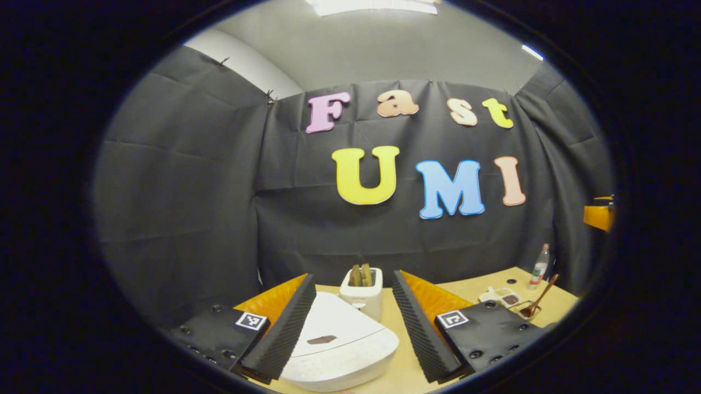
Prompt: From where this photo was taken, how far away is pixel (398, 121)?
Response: 832 millimetres

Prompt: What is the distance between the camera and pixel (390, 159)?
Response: 826 millimetres

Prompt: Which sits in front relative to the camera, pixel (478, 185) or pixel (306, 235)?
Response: pixel (478, 185)

